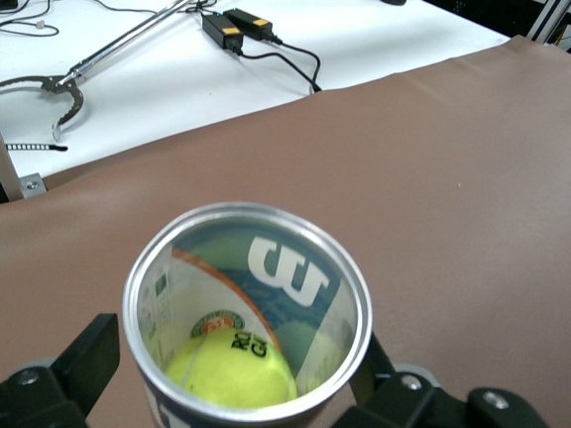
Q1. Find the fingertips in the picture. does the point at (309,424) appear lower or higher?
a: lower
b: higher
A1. a

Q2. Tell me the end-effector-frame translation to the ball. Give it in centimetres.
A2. 0.1 cm left, then 0.8 cm down, then 0.9 cm back

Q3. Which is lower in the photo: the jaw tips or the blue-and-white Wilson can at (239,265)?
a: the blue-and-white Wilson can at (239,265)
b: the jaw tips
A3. b

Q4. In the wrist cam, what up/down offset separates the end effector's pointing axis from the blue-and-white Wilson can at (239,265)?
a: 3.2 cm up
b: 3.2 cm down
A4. a

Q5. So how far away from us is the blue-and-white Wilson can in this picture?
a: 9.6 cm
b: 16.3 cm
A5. b

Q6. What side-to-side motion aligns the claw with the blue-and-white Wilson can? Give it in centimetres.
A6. 0.3 cm right

